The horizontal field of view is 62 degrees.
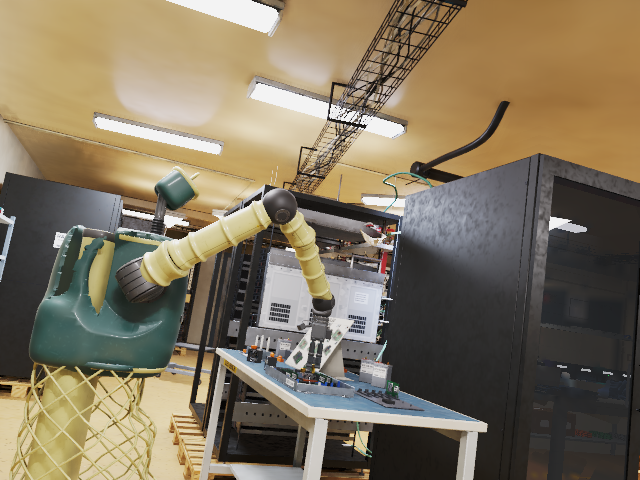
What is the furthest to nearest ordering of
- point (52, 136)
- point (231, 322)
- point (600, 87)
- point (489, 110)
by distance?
point (52, 136) → point (231, 322) → point (489, 110) → point (600, 87)

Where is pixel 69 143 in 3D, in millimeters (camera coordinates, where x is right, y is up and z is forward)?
(-2543, 980, 5423)

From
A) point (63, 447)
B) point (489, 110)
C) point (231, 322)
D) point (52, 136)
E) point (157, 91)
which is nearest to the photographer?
point (63, 447)

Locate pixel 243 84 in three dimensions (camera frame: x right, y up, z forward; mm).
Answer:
(-475, 966, 3317)

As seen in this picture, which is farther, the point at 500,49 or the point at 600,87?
the point at 600,87

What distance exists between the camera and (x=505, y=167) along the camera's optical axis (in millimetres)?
2217

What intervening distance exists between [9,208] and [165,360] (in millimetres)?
3761

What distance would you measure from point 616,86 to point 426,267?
1.30 m

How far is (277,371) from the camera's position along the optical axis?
2.02 m

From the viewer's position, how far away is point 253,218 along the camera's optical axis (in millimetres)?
1680

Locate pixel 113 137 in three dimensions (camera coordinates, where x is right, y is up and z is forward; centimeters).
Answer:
(-191.6, 95.1, 495.6)

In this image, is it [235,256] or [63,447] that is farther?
[235,256]

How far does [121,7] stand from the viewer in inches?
103.22

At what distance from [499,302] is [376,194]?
11.659 feet

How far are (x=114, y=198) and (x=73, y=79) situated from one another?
166.1 centimetres

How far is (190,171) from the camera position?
19.150 ft

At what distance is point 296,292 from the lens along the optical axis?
341.6 centimetres

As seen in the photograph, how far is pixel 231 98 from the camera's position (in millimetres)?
3574

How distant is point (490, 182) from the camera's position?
2.29 meters

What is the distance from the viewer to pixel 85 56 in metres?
3.26

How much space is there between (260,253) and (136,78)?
1.40 meters

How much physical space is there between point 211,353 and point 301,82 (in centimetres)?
917.0

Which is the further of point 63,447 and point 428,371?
point 428,371
